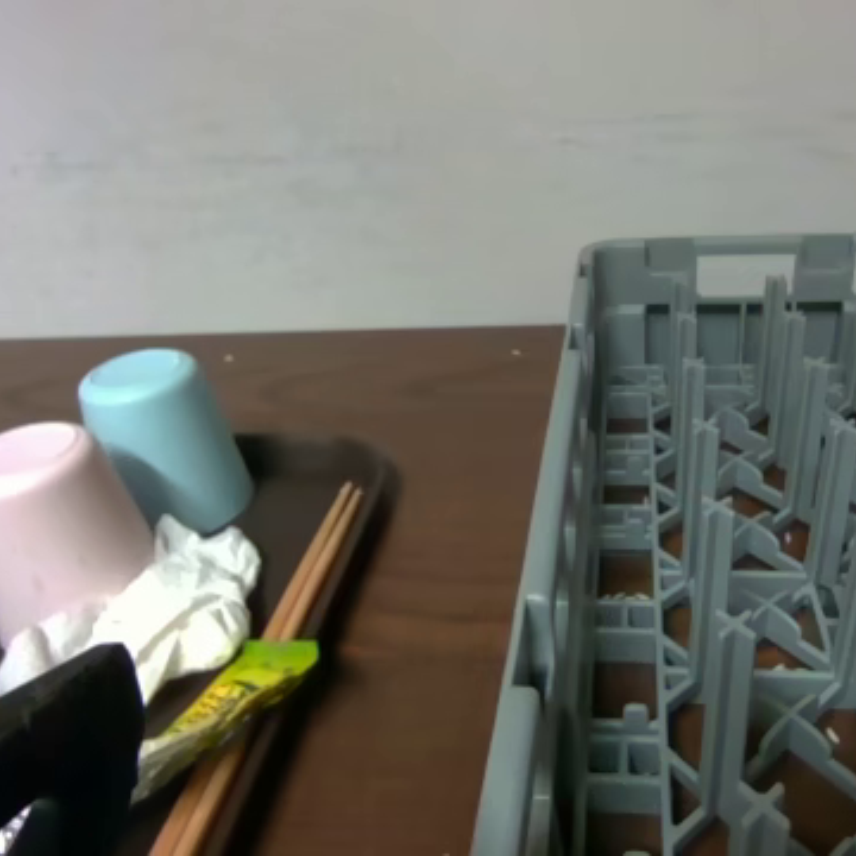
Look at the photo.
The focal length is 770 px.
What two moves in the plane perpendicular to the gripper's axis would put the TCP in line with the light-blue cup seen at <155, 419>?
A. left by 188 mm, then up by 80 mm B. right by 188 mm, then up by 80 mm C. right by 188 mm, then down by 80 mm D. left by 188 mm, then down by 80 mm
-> D. left by 188 mm, then down by 80 mm
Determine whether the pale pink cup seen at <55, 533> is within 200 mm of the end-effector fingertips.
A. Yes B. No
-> B. No
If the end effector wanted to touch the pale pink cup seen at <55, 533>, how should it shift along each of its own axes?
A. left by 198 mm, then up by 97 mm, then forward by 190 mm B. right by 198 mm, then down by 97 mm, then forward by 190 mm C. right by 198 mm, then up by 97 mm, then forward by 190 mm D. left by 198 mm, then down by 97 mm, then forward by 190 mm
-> D. left by 198 mm, then down by 97 mm, then forward by 190 mm
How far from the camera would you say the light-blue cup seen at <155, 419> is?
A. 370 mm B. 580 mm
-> A. 370 mm
